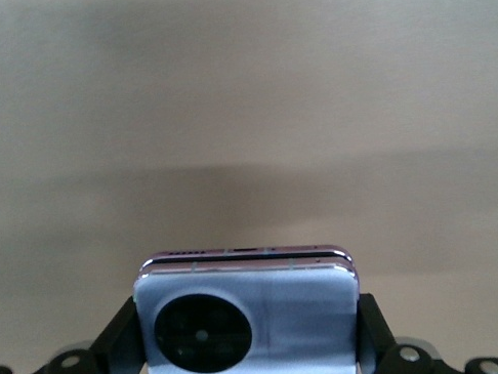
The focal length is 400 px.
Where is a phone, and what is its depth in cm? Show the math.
Pixel: (251, 327)
Edge pixels: (141, 325), (356, 325)
Apparent span = 356 - 141 = 215 px
Actual span ≈ 7.0 cm
Depth = focal length × actual span / apparent span = 400 × 7.0 / 215 = 13.0 cm
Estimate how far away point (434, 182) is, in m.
0.239
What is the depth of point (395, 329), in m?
0.287
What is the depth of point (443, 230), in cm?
25.3
